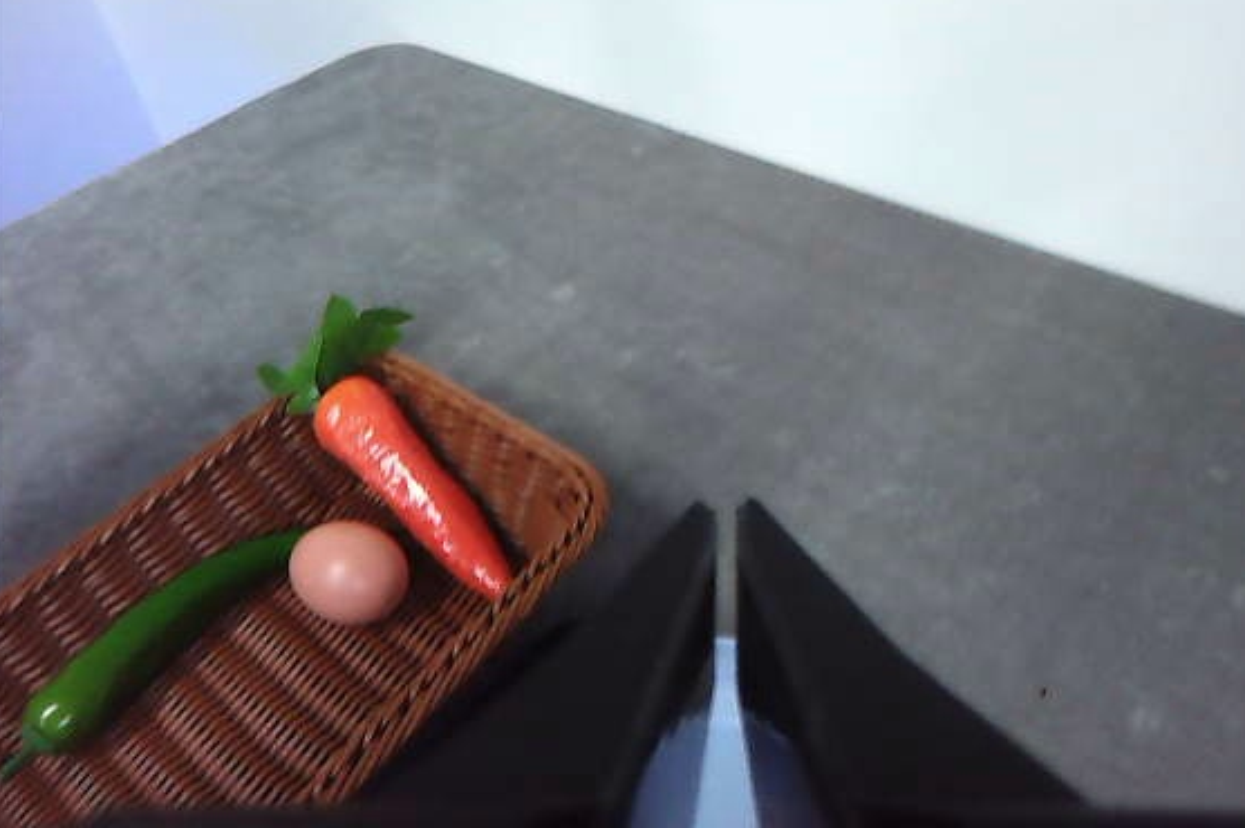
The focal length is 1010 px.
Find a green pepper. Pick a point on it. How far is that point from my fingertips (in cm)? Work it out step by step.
Where the fingertips would meet: pixel (729, 530), depth ≈ 12.3 cm
Green pepper: pixel (117, 665), depth ≈ 43.2 cm
Ahead = object depth − fingertip depth = 43.2 − 12.3 = 30.9 cm
Right of the fingertips ≈ -25.8 cm
Down from the fingertips ≈ 13.2 cm
Distance = √(ahead² + right² + down²) = √(30.9² + (-25.8)² + 13.2²) = 42.4 cm
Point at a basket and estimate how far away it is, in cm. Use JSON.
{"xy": [283, 706], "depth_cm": 44.1}
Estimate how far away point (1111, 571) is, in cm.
48.1
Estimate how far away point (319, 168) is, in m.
0.822
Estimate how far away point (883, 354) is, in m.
0.608
